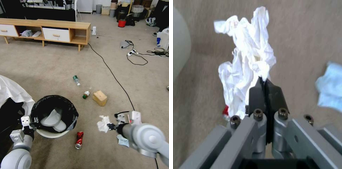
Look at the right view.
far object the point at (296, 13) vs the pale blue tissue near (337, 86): The point at (296, 13)
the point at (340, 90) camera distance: 14 inches
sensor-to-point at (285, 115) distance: 4 inches
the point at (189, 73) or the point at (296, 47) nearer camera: The point at (296, 47)
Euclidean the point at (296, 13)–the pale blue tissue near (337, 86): 9 inches
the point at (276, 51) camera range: 17 inches
